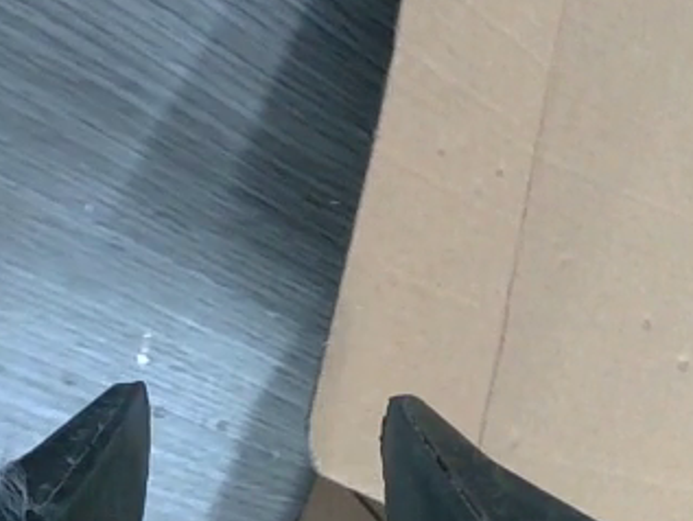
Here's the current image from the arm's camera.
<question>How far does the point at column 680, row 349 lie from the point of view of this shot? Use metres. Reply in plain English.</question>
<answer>Estimated at 0.240 m.</answer>
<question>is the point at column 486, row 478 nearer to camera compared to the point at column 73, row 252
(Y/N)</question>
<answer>Y.</answer>
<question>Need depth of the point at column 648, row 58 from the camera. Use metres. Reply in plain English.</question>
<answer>The depth is 0.255 m.</answer>
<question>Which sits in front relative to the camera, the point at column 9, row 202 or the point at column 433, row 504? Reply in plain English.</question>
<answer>Should be the point at column 433, row 504.</answer>
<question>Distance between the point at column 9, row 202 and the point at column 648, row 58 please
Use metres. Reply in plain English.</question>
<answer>Around 0.180 m.</answer>
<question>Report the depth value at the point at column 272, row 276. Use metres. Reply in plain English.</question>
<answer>It's 0.230 m away.</answer>
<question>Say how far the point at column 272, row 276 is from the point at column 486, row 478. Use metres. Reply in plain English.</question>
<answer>Close to 0.135 m.</answer>
